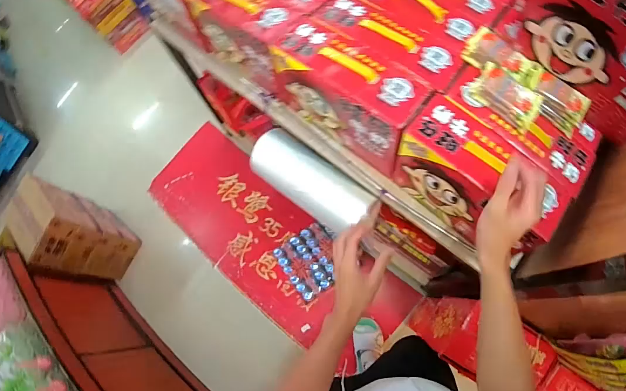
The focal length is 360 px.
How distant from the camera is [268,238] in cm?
156.6

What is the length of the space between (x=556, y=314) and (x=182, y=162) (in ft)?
5.56

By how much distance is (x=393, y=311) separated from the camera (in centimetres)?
139.1

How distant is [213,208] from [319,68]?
1204 mm

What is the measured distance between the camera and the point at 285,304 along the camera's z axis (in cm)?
147.8

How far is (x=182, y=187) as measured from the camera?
169.9 cm

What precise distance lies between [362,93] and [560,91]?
12.72 inches

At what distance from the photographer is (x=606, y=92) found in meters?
0.40

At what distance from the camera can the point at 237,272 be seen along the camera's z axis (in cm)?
156.7

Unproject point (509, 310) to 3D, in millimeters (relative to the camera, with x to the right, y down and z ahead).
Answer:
(246, 151, 394)

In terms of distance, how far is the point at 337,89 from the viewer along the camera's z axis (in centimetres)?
54.9

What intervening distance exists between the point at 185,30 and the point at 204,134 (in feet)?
3.00

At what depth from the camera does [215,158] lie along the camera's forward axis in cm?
168.9

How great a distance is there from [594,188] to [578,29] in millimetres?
305

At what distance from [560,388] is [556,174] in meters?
0.57

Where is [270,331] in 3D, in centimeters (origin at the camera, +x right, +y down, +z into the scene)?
(-15.4, 49.1, 123.5)

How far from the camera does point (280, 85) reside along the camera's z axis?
70.0 cm

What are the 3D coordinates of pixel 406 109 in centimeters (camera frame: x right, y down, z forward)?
(14.1, -12.8, 52.3)
